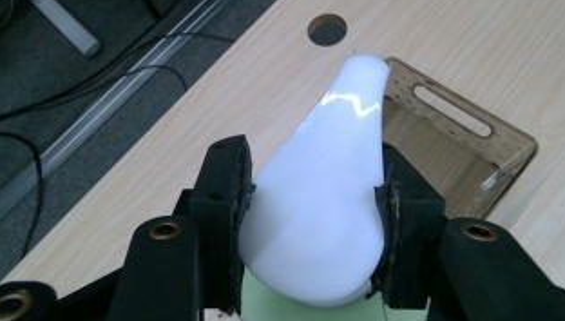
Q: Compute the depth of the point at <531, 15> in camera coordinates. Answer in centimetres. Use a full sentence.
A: The z-distance from the camera to the point at <531, 15> is 45.9 cm.
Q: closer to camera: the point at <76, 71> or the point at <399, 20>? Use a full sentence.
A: Of the point at <399, 20> and the point at <76, 71>, the one nearer the lens is the point at <399, 20>.
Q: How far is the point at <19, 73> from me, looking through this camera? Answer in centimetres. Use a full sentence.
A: From the lens, the point at <19, 73> is about 132.7 cm away.
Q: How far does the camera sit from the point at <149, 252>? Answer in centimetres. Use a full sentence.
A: Along the camera's viewing axis, the point at <149, 252> is 6.4 cm out.
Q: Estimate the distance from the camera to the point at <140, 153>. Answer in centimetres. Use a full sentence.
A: The scene depth at the point at <140, 153> is 47.6 cm.
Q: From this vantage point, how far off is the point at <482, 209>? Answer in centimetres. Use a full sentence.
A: Seen from the camera, the point at <482, 209> lies at a depth of 35.6 cm.
